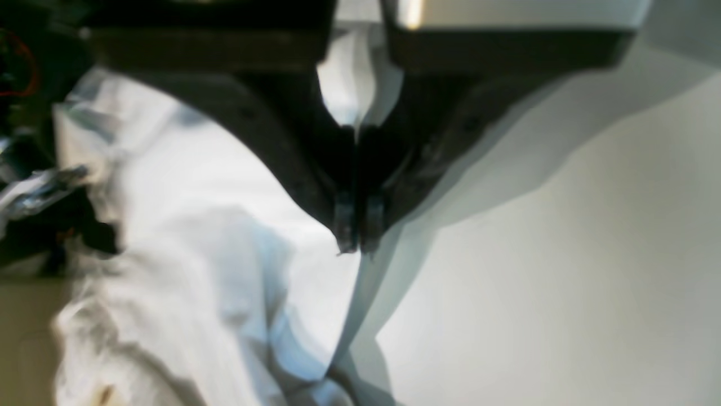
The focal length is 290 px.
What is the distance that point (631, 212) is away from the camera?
86mm

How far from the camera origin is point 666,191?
81 mm

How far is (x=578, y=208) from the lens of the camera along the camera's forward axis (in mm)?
93

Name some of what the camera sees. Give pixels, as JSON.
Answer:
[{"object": "t-shirt", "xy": [186, 213]}, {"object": "table", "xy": [562, 282]}]
